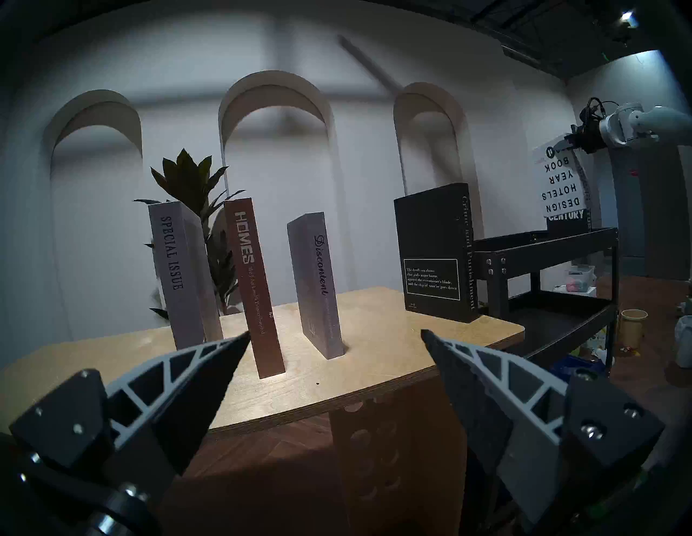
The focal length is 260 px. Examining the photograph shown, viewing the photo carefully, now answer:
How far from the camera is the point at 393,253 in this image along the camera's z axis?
2.00 metres

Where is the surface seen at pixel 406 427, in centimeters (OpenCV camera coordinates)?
(19.1, 45.5, 69.9)

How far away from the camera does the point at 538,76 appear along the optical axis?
9.434 ft

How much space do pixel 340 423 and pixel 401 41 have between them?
2738 mm

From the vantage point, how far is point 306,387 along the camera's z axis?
0.35 meters

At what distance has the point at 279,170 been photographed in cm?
189.7

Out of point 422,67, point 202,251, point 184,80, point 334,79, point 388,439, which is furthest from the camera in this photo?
point 422,67

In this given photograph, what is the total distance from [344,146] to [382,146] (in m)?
0.31

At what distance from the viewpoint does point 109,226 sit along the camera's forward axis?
1.54 meters

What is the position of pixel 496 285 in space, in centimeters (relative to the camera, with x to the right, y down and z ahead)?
(31.2, 3.8, 49.3)

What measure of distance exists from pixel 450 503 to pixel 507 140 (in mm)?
2928

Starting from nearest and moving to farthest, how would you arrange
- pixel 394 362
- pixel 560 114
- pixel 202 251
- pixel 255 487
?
pixel 394 362 < pixel 202 251 < pixel 255 487 < pixel 560 114

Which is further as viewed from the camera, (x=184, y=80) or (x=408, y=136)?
(x=408, y=136)

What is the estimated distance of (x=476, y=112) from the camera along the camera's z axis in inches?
87.76

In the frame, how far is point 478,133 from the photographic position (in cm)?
223.5

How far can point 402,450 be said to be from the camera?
70.2 cm

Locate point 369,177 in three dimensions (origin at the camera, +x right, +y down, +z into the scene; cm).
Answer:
(23.3, -65.7, 192.0)

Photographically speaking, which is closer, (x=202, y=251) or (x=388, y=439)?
(x=202, y=251)

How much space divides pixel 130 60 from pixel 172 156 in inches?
32.52

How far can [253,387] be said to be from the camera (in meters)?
0.37

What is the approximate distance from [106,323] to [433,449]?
203.9 cm

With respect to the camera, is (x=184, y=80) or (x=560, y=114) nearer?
(x=184, y=80)

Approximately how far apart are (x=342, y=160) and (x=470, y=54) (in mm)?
1891
